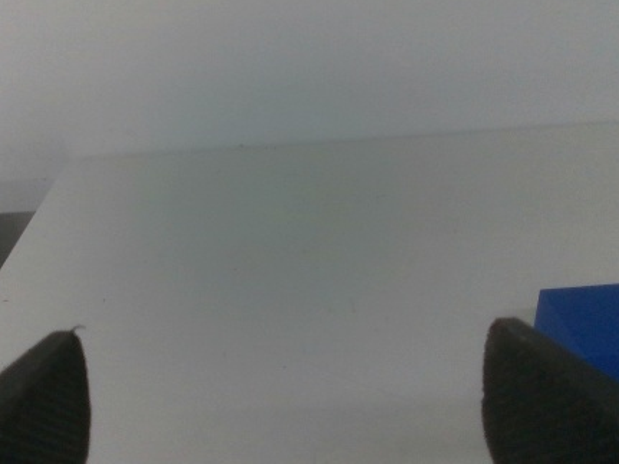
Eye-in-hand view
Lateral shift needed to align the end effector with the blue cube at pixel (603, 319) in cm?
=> right by 15.2 cm
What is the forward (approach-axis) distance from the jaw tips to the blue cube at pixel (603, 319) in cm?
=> 15.7 cm
